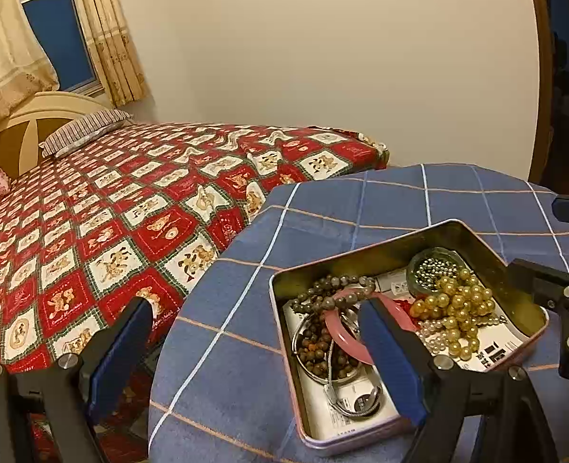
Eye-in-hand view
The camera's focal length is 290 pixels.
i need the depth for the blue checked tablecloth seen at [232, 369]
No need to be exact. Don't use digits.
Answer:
twenty-two centimetres
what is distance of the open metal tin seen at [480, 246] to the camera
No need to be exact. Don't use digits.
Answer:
twenty-three centimetres
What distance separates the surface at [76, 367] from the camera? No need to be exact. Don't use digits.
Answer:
six centimetres
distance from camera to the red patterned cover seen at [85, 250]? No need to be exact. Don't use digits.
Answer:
forty centimetres
